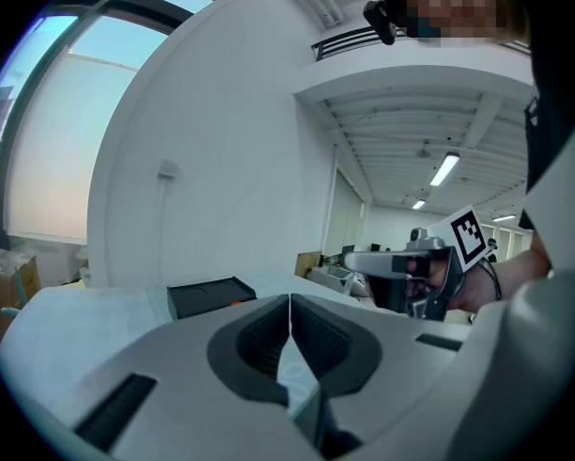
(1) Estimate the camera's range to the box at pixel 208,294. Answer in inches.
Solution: 14.8 in or so.
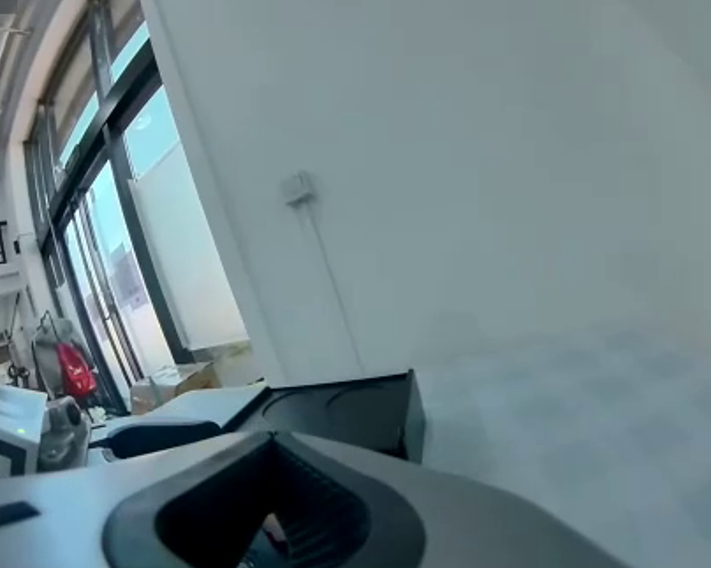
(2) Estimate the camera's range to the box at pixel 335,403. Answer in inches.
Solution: 12.8 in or so.
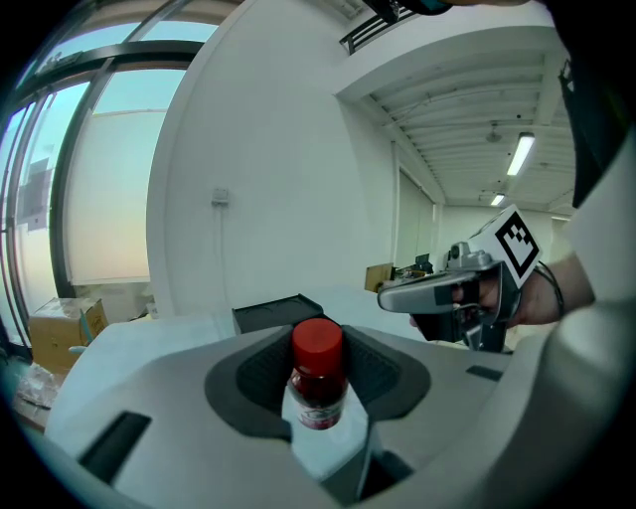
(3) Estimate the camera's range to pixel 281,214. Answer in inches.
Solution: 34.7 in or so.
